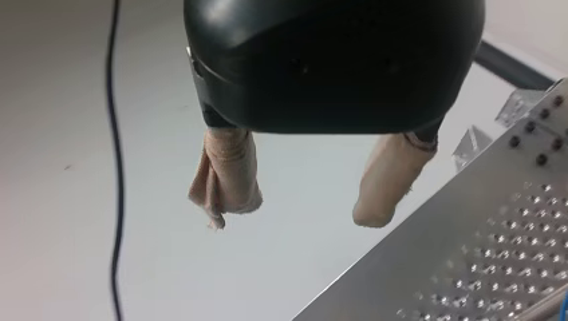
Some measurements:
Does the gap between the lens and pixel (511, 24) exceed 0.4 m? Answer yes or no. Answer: Yes
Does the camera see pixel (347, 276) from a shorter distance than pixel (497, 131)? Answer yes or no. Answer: Yes
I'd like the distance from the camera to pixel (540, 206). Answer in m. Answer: 0.364
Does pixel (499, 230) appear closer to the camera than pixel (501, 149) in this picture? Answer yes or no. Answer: Yes
